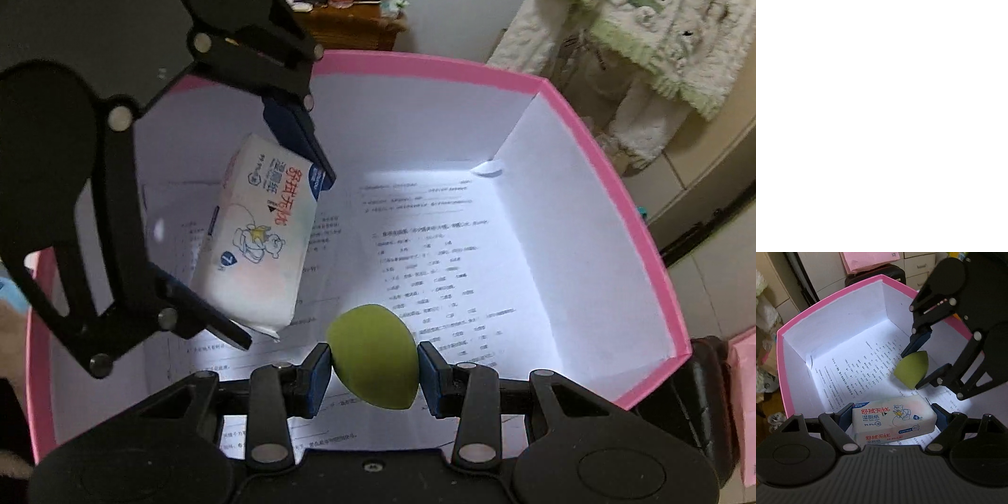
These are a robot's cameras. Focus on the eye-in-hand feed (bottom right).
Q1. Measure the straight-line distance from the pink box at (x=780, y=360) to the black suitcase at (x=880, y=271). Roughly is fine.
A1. 80 cm

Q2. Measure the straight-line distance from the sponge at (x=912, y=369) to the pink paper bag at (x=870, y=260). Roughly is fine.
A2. 79 cm

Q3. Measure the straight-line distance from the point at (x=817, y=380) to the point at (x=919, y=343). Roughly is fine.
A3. 20 cm

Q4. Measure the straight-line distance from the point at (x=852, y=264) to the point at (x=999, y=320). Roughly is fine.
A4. 82 cm

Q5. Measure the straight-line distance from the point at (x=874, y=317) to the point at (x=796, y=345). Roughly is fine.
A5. 16 cm

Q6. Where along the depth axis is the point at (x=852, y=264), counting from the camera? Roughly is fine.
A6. 60 cm

